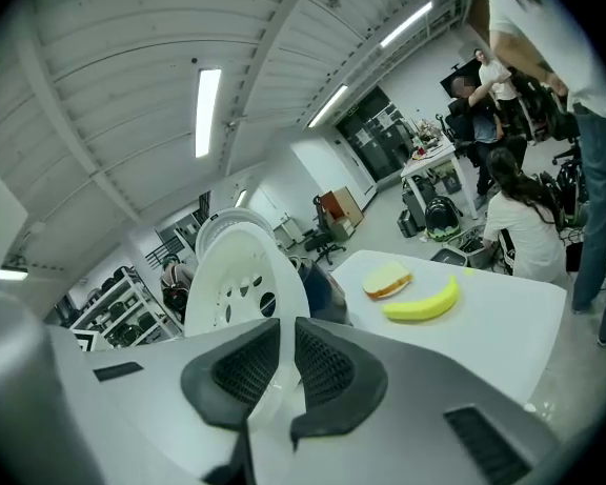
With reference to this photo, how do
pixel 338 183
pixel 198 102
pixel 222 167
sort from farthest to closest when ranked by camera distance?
pixel 338 183 → pixel 222 167 → pixel 198 102

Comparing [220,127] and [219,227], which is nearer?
[219,227]

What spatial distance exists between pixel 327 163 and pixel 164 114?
3.474 m

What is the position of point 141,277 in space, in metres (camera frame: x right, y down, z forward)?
(-2.827, 0.640, 1.977)

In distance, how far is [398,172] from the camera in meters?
4.119

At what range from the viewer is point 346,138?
4492mm

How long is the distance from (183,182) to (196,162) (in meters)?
0.550

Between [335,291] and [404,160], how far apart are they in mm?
2057

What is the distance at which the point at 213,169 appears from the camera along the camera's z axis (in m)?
2.985

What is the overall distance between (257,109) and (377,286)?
3148 mm

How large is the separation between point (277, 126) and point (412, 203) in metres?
3.168

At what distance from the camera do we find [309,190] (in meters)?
3.627

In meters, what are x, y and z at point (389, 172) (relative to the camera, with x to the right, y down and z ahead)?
(2.706, -2.145, 4.400)

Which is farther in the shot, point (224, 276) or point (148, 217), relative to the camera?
point (148, 217)

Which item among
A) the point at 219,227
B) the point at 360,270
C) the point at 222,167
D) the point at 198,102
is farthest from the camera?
the point at 222,167

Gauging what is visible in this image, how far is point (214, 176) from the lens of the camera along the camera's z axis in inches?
121.54

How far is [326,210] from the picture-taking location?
3498 mm

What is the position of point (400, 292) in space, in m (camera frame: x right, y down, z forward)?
(0.257, 0.132, 0.380)

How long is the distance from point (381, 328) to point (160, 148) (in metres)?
2.816

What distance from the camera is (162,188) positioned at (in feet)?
7.247

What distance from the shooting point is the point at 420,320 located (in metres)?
0.278

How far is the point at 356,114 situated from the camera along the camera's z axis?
12.498 ft

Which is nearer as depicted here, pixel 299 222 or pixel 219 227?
pixel 219 227
